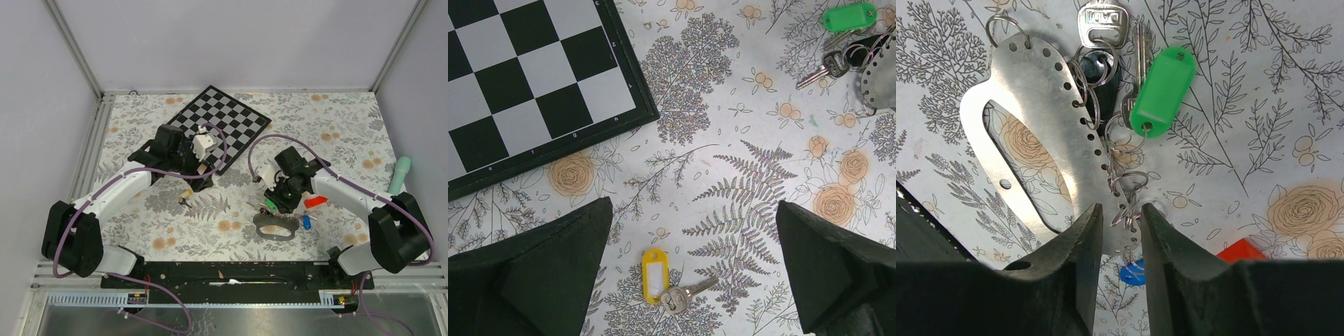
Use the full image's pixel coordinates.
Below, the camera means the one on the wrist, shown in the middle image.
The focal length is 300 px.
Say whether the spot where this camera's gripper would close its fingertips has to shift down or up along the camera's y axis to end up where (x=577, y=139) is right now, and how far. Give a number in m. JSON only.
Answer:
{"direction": "up", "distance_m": 0.043}

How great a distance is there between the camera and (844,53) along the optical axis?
260 millimetres

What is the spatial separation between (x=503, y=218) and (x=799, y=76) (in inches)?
11.42

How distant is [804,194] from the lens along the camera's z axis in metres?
0.265

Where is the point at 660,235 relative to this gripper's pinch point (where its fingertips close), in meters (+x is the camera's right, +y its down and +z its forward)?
(-0.020, 0.039, 0.118)

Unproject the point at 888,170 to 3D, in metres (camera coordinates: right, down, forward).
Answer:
(0.202, 0.002, 0.263)

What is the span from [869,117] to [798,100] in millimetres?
69

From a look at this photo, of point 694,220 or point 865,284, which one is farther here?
point 694,220

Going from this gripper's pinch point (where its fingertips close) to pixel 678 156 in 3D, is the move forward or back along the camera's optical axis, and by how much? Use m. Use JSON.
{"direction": "forward", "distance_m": 0.118}

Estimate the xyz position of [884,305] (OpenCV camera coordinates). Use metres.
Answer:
(0.046, 0.030, 0.061)

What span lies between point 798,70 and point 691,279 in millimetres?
212

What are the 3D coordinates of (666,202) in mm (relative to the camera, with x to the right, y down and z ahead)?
(-5, 31, 267)

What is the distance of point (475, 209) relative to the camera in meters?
0.270

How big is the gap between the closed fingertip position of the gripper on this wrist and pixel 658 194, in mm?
120

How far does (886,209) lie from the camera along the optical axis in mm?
263

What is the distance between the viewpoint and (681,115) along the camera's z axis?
267mm

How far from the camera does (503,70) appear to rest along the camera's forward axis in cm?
24.8

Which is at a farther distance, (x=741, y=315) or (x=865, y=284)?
(x=741, y=315)

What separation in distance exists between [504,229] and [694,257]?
0.544 feet

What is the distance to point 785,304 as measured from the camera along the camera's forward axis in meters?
0.265

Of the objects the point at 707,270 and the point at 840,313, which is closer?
the point at 840,313

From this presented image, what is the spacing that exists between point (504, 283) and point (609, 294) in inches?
8.39

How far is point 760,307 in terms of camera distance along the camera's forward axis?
0.266m

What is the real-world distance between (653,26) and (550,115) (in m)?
0.117

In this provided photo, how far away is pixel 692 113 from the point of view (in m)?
0.266
